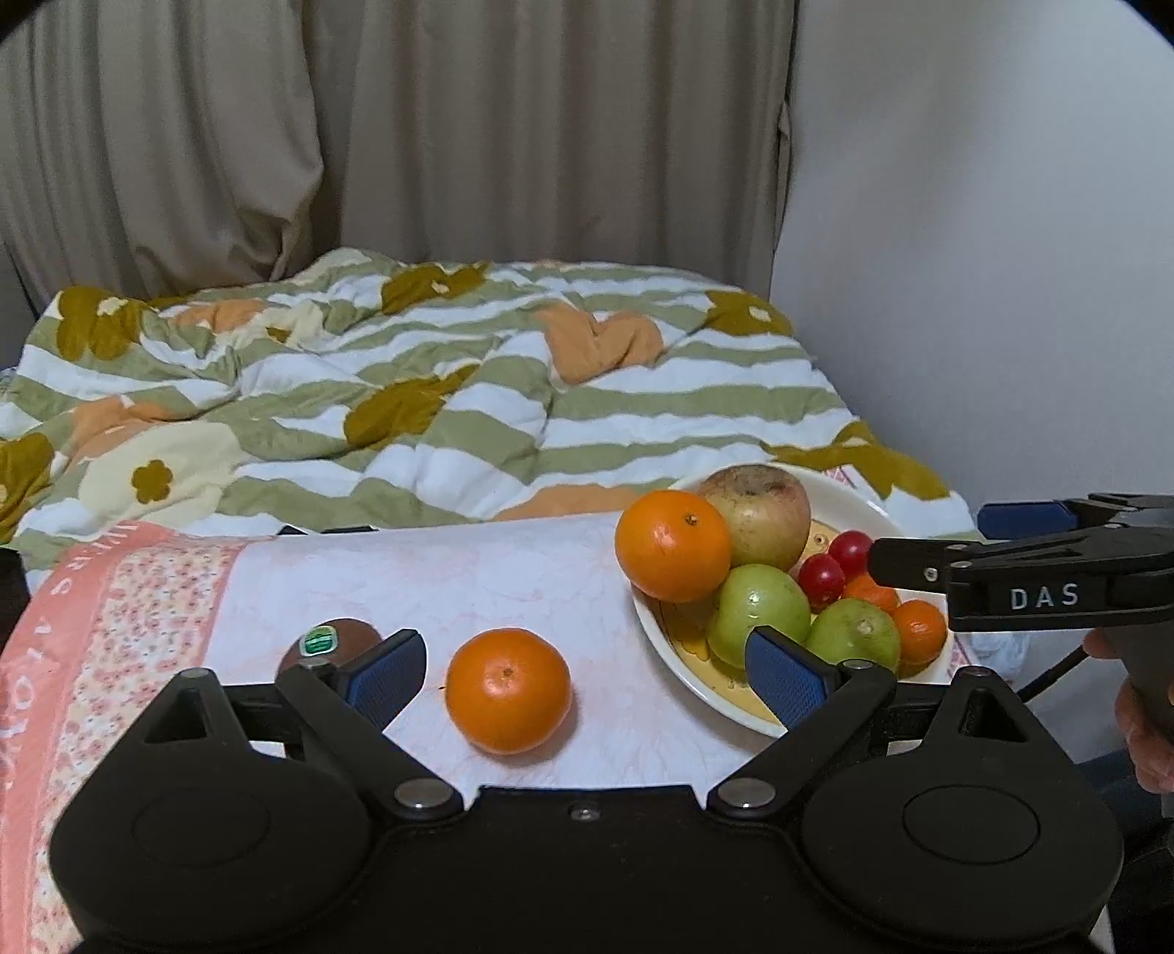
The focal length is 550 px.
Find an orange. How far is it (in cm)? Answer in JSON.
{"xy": [507, 684], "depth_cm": 22.7}
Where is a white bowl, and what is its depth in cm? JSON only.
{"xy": [837, 505], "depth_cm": 35.4}
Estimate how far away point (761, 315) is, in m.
1.031
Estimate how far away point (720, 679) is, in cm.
27.5
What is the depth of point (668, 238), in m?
1.337
